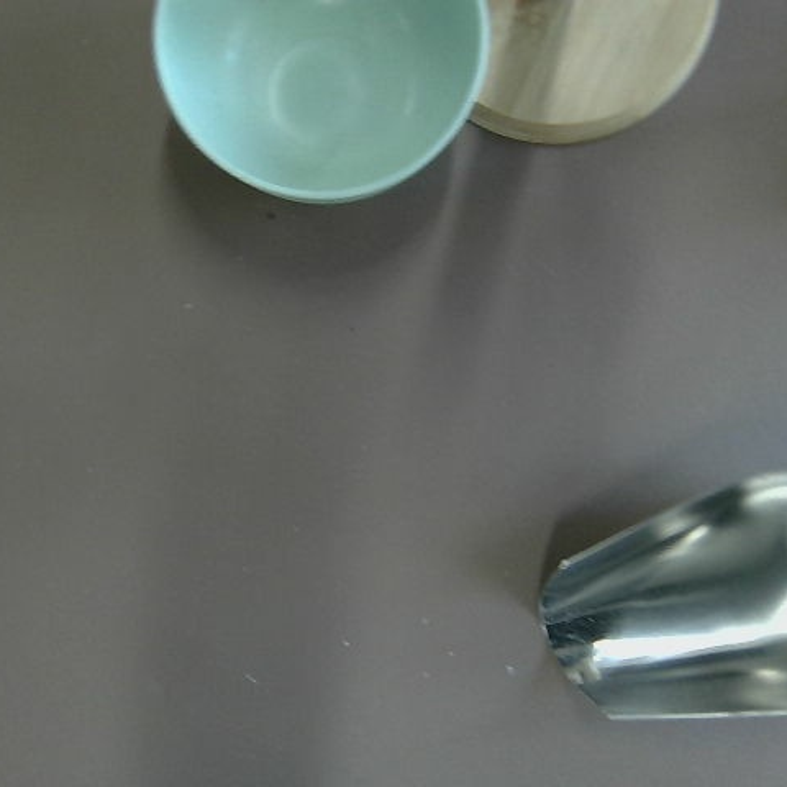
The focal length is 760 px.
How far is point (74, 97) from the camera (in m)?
0.365
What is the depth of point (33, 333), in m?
0.361
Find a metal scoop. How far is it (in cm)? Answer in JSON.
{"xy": [709, 599], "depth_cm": 32.4}
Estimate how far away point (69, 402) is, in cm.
35.9
